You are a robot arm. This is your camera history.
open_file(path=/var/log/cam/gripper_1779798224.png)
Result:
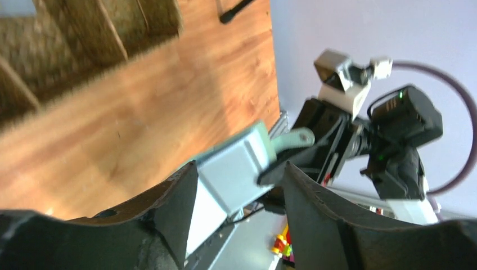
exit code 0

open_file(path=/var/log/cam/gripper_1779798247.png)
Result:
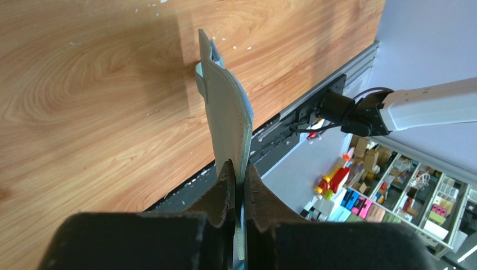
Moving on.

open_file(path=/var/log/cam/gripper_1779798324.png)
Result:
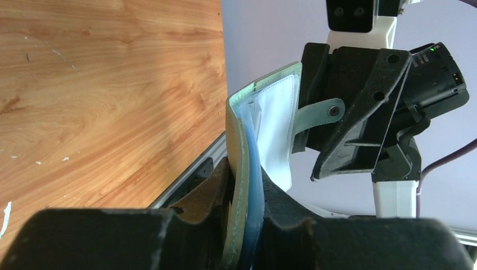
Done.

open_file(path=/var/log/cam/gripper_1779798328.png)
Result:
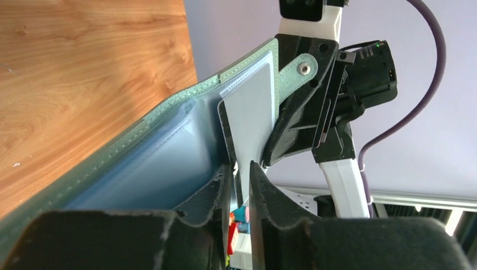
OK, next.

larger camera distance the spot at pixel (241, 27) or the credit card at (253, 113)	spot at pixel (241, 27)
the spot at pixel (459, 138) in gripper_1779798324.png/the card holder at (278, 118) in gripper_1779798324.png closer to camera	card holder at (278, 118) in gripper_1779798324.png
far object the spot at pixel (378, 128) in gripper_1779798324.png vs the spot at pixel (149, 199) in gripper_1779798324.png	spot at pixel (149, 199) in gripper_1779798324.png
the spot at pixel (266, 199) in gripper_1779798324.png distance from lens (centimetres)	8.8
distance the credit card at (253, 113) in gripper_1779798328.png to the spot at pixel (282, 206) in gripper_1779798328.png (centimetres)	8.2
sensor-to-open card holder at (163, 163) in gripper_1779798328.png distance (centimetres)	9.5
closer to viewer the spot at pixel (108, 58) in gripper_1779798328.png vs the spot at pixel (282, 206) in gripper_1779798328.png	spot at pixel (282, 206) in gripper_1779798328.png
